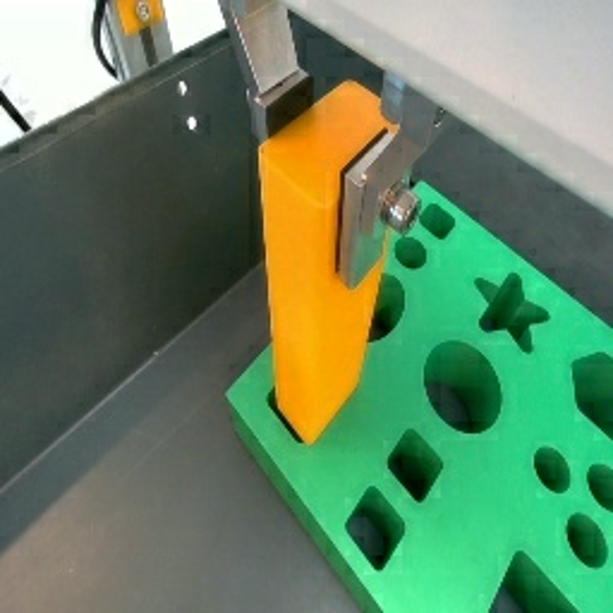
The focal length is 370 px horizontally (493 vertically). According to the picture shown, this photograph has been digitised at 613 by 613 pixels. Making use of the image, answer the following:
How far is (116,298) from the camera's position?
0.277 m

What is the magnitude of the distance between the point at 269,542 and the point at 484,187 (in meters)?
0.312

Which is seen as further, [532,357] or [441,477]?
[532,357]

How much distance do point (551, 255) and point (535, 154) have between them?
327mm

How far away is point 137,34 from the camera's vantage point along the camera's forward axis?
0.902 feet

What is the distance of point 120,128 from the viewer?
0.791ft

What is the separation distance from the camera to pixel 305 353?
6.59 inches

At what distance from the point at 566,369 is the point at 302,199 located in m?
0.243

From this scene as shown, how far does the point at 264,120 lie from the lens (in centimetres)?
12.1

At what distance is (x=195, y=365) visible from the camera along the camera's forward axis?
311 mm

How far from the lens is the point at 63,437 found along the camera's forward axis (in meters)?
0.282

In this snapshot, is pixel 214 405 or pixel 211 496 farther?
pixel 214 405

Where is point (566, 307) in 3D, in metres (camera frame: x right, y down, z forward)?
(0.204, 0.001, 0.284)

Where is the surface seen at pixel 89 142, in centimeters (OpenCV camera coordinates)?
(-13.1, -7.7, 23.2)

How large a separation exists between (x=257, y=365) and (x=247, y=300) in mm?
92

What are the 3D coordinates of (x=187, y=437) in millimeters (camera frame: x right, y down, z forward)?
(-85, 75, 285)

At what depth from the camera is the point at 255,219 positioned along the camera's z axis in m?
0.340

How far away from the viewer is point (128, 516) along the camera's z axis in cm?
25.9

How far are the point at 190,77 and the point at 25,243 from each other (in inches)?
5.25

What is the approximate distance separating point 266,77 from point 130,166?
171 millimetres

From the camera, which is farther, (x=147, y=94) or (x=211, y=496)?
(x=211, y=496)

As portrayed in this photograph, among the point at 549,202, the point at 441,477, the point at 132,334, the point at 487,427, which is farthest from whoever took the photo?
the point at 549,202

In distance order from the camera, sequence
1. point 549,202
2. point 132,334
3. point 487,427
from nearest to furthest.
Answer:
point 487,427
point 132,334
point 549,202
